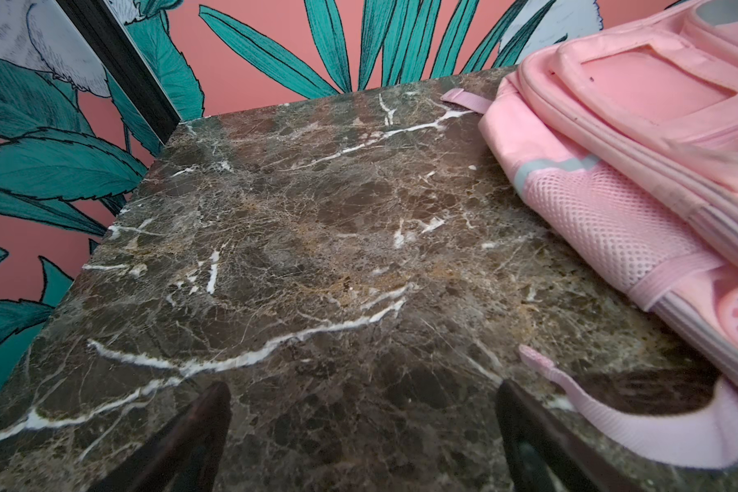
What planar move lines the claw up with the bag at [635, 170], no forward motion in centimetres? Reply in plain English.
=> The end effector points straight at the bag at [635, 170] after shifting 16.6 cm to the right and 4.7 cm up.
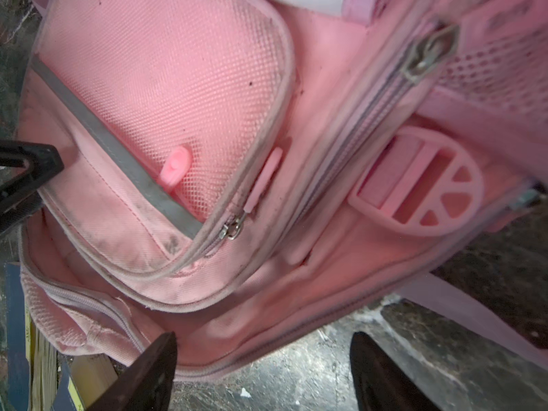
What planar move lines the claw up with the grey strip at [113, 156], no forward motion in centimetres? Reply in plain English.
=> The end effector points straight at the grey strip at [113, 156] after shifting 8.2 cm to the left and 5.5 cm up.
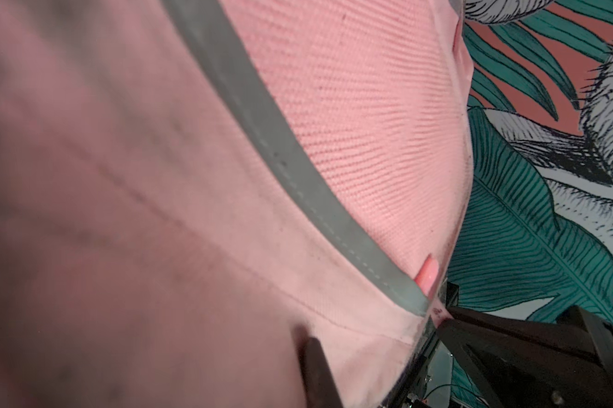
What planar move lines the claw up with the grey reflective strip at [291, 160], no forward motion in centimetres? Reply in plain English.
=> The end effector points straight at the grey reflective strip at [291, 160] after shifting 0.0 cm to the right and 5.9 cm up.
